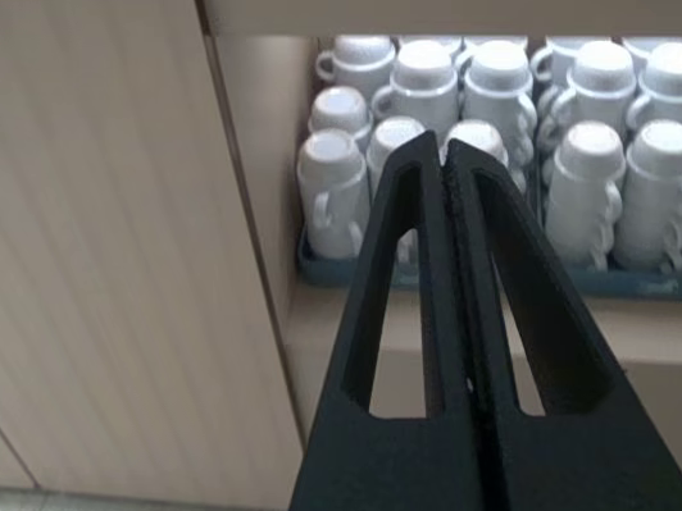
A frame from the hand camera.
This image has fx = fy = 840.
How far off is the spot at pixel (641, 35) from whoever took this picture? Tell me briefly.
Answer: Close to 57 centimeters.
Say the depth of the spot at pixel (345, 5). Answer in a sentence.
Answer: I'd say 59 centimeters.
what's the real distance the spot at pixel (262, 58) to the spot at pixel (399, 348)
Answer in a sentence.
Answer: It's about 33 centimeters.
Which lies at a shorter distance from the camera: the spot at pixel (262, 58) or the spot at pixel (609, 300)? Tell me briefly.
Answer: Going with the spot at pixel (262, 58).
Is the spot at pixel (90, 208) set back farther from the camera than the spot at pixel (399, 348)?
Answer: No
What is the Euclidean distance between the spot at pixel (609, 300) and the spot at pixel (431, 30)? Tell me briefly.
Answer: Best guess: 44 centimeters.
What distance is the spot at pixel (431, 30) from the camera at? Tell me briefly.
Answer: 59 centimeters, roughly.
